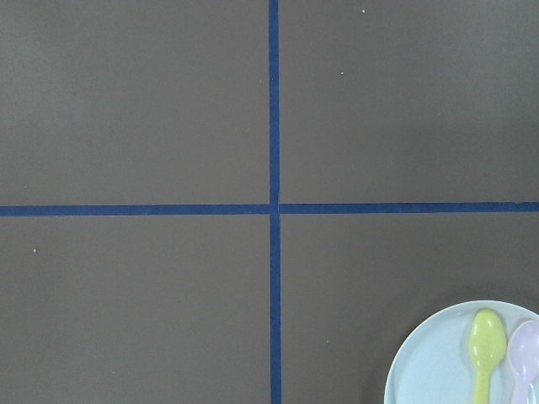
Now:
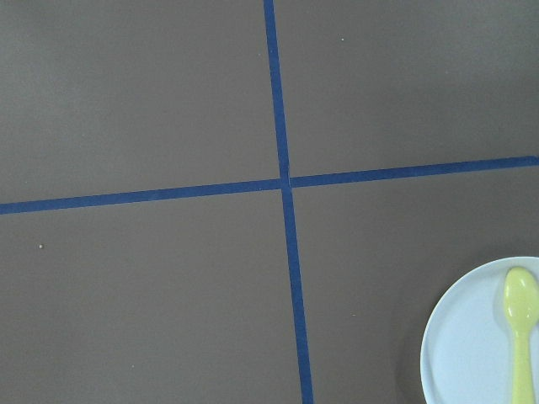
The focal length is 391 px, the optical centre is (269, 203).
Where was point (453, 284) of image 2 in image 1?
[425, 319]
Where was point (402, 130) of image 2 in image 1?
[391, 167]
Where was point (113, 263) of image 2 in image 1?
[103, 272]
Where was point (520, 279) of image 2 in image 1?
[488, 321]
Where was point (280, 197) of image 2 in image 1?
[268, 222]
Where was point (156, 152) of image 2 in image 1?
[152, 168]
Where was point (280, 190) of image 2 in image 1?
[268, 215]
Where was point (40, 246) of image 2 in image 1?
[34, 250]
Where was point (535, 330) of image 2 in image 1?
[496, 370]
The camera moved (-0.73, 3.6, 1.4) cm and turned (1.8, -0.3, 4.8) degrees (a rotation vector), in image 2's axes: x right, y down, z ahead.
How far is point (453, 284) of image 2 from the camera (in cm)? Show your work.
Match in image 1: (425, 319)
Lens distortion: small
Corrected for the turn = (425, 319) rotated by (-1.8, 0.3, -4.8) degrees = (439, 319)
Disparity in y = 319 - 284 = 35 px
Pixels from centre = 319 - 203 = 116 px
Depth = (focal length · move down - pixels from centre · move ahead) / disparity = (391 · 3.6 - 116 · 1.4) / 35 = (1407.6 - 162.4) / 35 = 1245.2 / 35 = 35.6 cm
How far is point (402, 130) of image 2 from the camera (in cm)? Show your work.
Match in image 1: (391, 167)
Lens distortion: small
Corrected for the turn = (391, 167) rotated by (-1.8, 0.3, -4.8) degrees = (390, 169)
Disparity in y = 169 - 130 = 39 px
Pixels from centre = 169 - 203 = -34 px
Depth = (focal length · move down - pixels from centre · move ahead) / disparity = (391 · 3.6 - (-34) · 1.4) / 39 = (1407.6 - (-47.6)) / 39 = 1455.2 / 39 = 37.3 cm
